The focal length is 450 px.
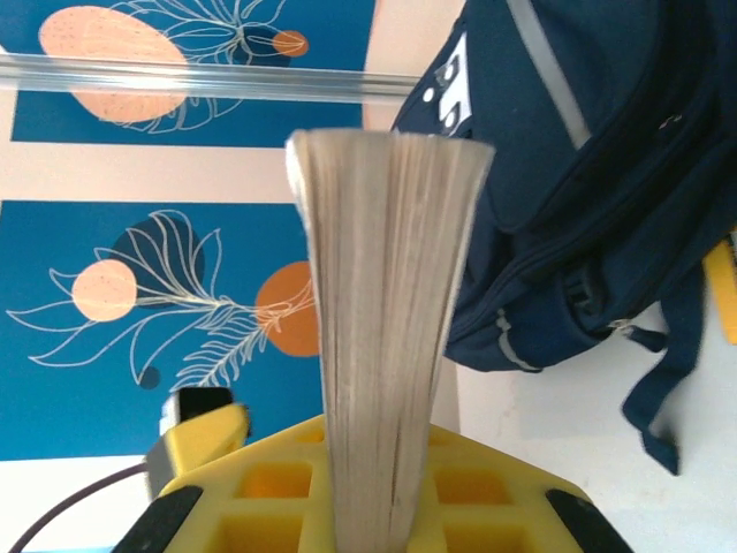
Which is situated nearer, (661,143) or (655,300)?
(661,143)

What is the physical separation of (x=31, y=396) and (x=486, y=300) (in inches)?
27.80

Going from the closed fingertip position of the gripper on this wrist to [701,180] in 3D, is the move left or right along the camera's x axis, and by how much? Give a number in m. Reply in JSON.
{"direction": "right", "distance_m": 0.145}

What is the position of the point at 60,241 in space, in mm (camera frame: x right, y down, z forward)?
(-500, -58, 732)

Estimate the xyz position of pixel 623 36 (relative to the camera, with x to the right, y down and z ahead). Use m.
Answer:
(0.113, -0.106, 0.197)

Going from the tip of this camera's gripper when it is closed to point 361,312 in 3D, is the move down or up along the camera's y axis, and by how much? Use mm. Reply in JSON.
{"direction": "up", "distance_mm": 30}

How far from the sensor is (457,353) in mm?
431

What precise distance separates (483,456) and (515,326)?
29.7 cm

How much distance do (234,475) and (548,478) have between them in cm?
4.7

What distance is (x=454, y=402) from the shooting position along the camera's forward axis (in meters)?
0.709

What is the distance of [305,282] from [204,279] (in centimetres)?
16.7

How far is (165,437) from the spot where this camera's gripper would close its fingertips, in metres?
0.157

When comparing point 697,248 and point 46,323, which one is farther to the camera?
point 46,323

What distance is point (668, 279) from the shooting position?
0.238m

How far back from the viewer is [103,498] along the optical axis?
2.159 feet

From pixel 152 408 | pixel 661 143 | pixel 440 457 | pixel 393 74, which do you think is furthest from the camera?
pixel 393 74

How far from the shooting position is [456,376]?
2.307ft

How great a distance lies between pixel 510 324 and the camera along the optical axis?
35.8cm

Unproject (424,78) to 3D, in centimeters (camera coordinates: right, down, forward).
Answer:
(6.3, -21.3, 48.5)

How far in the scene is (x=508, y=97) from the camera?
0.293 meters

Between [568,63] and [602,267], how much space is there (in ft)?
0.369

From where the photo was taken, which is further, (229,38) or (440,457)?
(229,38)

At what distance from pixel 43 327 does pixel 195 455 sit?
0.662 metres

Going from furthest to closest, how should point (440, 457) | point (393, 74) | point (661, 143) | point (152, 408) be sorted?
point (393, 74) → point (152, 408) → point (661, 143) → point (440, 457)

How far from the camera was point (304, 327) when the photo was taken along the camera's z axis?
2.470ft

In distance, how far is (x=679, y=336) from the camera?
0.262 metres

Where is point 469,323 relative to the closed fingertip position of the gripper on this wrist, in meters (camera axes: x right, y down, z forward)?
(0.085, 0.005, 0.285)
